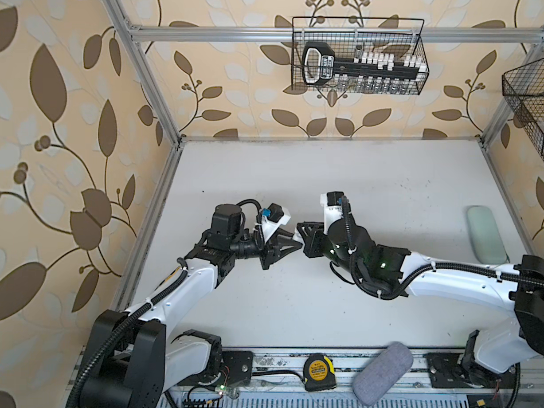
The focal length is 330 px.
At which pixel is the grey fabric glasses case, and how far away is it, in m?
(380, 376), 0.709 m
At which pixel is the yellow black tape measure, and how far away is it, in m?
(318, 370), 0.724 m
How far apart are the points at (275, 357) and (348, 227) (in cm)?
43.9
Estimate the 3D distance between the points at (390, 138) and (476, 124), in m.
0.313
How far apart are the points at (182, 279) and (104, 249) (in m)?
0.456
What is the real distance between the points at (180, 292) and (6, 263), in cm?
34.9
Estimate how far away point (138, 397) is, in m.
0.404
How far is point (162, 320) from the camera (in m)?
0.454
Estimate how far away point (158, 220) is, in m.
1.036
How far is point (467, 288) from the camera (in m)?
0.488
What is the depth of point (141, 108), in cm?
105.5
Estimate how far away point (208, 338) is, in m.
0.671
